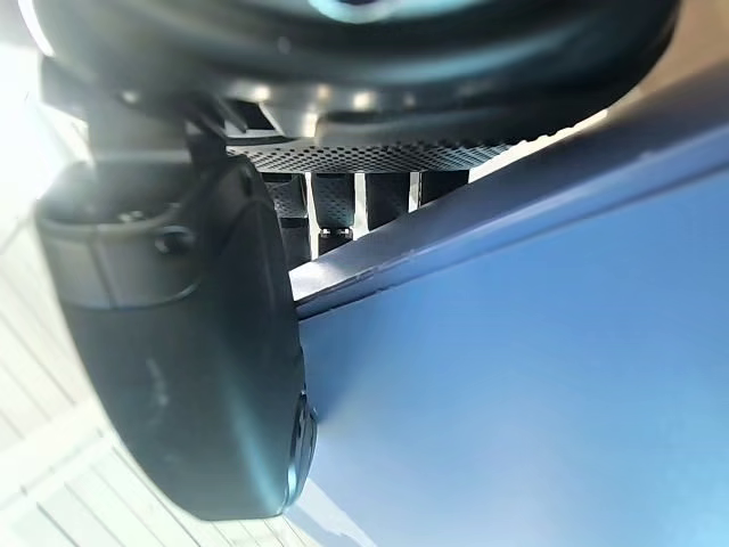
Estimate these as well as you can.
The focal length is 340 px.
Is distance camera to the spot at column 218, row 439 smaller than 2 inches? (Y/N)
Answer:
N.
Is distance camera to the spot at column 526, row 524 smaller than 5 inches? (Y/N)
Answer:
Y.
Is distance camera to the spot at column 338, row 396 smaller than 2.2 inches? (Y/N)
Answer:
N.
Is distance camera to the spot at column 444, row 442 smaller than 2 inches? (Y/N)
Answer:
N.
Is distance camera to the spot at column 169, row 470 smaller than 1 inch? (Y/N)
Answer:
N.
